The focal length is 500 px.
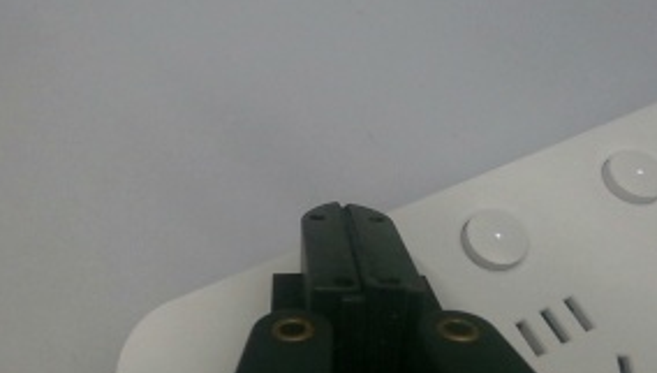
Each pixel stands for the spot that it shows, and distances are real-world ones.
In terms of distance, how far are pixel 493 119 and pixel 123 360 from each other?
0.478 ft

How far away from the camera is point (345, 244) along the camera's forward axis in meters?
0.09

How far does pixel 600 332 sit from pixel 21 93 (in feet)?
0.64

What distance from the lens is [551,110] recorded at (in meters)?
0.19

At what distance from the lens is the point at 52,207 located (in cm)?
15.2

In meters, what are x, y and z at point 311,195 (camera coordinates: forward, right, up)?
(0.163, -0.006, -0.003)

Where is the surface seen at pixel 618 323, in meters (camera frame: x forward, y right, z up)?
(0.116, 0.065, -0.031)

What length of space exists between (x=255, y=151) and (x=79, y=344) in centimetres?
8.1

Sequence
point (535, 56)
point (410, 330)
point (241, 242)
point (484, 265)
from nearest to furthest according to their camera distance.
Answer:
point (410, 330) < point (484, 265) < point (241, 242) < point (535, 56)

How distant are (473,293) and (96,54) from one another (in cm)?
16.1

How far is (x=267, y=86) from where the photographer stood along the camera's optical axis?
0.614ft

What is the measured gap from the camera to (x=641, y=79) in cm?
20.4

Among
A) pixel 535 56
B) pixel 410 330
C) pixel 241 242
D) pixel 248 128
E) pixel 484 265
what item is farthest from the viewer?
pixel 535 56

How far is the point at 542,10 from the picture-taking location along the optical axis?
22.3 cm

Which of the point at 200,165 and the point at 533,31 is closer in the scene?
the point at 200,165

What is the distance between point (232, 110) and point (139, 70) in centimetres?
4.1

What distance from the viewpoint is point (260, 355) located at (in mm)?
65

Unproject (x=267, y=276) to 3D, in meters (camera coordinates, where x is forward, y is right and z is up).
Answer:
(0.101, -0.013, -0.018)

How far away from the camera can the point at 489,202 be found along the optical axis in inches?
5.21

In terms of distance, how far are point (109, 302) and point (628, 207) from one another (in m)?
0.14

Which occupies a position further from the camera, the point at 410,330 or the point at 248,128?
the point at 248,128

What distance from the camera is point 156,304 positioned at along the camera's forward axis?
0.452 ft

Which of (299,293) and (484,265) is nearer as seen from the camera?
(299,293)
